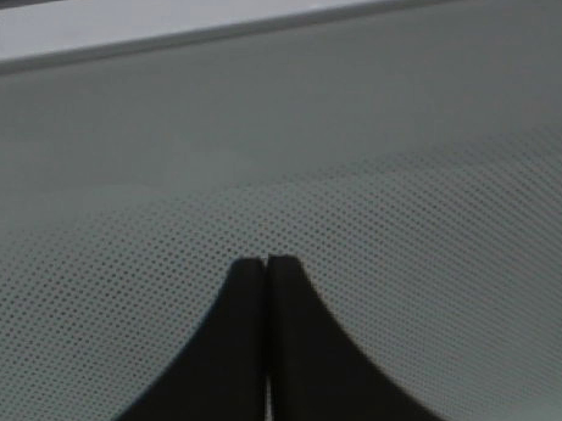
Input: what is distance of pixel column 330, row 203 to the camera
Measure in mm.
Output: Estimated at 155 mm.
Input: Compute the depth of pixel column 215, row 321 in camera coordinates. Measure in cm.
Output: 9.4 cm.
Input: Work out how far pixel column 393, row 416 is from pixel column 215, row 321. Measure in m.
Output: My estimate is 0.034 m.
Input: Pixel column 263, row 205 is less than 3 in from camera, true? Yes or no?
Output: no
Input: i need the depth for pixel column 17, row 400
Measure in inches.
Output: 6.8 in from the camera.
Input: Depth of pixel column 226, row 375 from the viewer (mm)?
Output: I'd say 80 mm.
